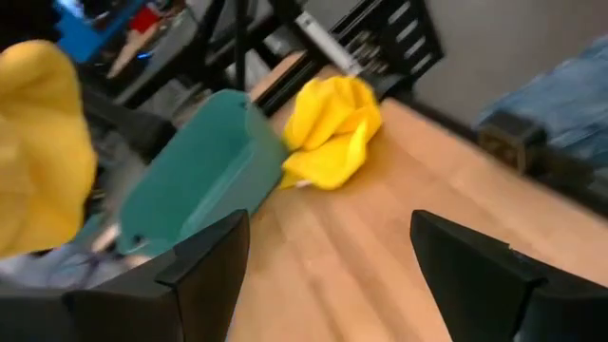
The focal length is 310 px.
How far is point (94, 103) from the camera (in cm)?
56.4
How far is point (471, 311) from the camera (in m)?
0.08
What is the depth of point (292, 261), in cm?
39.3
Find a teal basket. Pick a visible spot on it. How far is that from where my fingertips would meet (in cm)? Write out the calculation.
Where the fingertips would meet: at (335, 228), depth ≈ 11.0 cm
Teal basket: at (212, 176), depth ≈ 59.3 cm
Ahead = object depth - fingertip depth = 59.3 - 11.0 = 48.3 cm
Right of the fingertips ≈ -19.2 cm
Down from the fingertips ≈ -1.6 cm
Total distance = √(ahead² + right² + down²) = √(48.3² + (-19.2)² + (-1.6)²) = 52.0 cm
